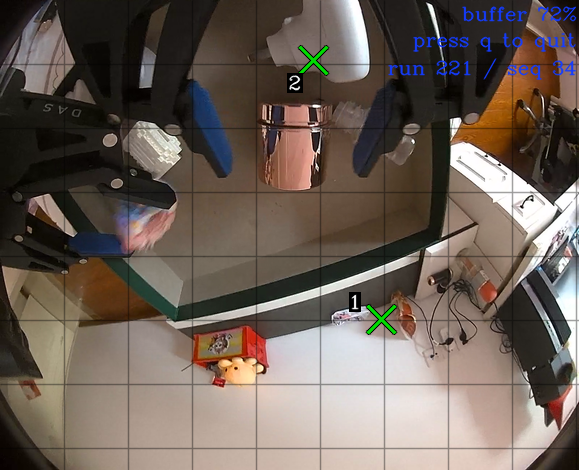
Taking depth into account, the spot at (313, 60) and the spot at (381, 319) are 1101 millimeters apart.
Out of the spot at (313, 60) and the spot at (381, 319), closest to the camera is the spot at (313, 60).
